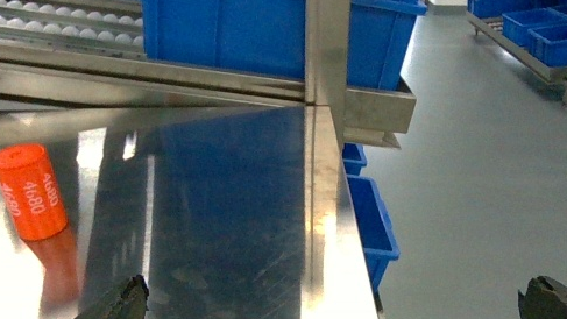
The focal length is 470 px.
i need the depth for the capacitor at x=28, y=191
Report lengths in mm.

424 millimetres

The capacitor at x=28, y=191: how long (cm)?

9.4 centimetres

